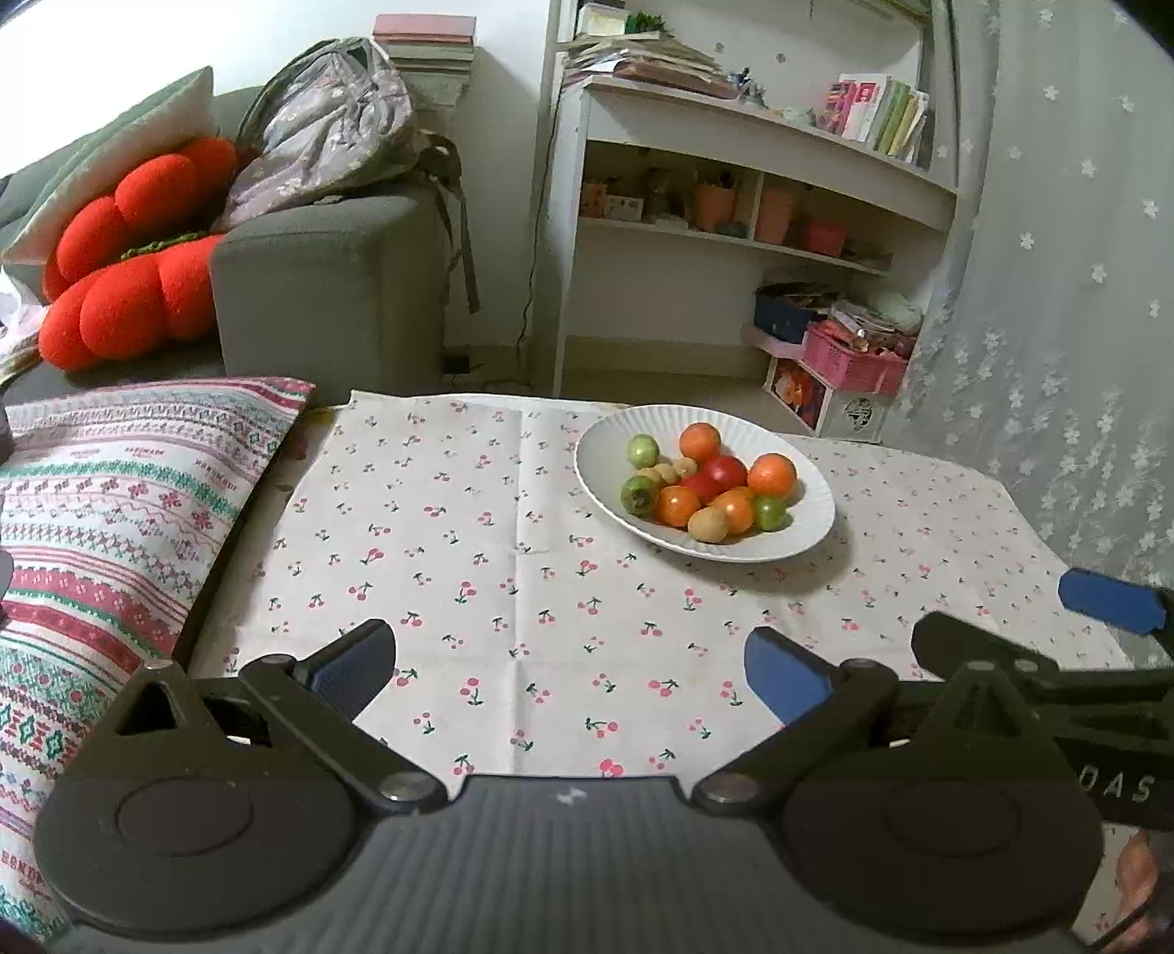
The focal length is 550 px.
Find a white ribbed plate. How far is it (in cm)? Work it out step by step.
Position in the image: (601, 452)
Edge pixels: (577, 444), (832, 523)
Apparent size = sqrt((832 - 577)**2 + (523 - 444)**2) = 267 px
Physical size ~ 21.0 cm
Depth = focal length * physical size / apparent size = 550 * 21.0 / 267 = 43.3 cm
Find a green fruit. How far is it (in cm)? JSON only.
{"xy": [642, 448], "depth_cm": 43.3}
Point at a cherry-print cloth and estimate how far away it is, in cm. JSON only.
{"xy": [556, 643], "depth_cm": 32.6}
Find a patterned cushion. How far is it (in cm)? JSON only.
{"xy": [124, 488], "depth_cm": 28.7}
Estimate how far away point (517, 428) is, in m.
0.527
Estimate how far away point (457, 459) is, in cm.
47.3
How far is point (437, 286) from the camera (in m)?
0.873
